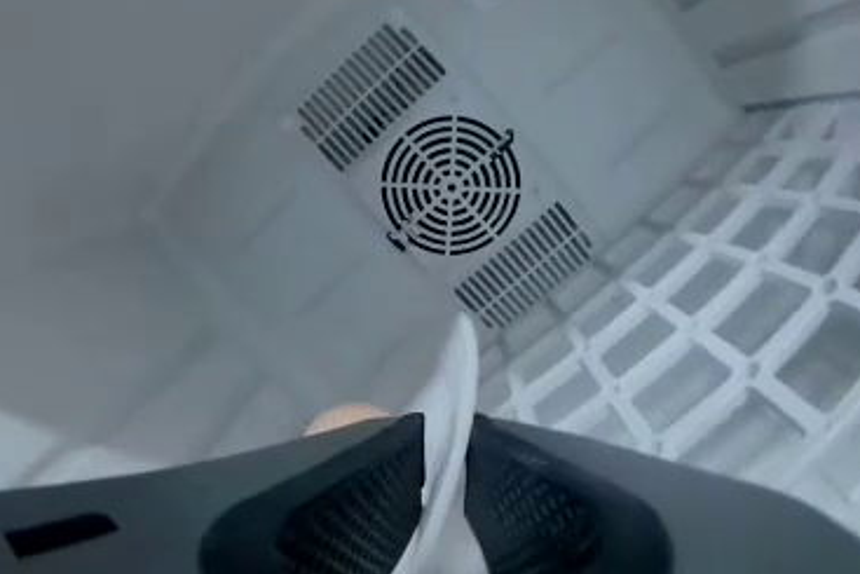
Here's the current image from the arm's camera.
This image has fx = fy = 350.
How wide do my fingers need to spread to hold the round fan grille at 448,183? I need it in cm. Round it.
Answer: 8 cm
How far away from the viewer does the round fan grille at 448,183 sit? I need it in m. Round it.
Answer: 0.20 m
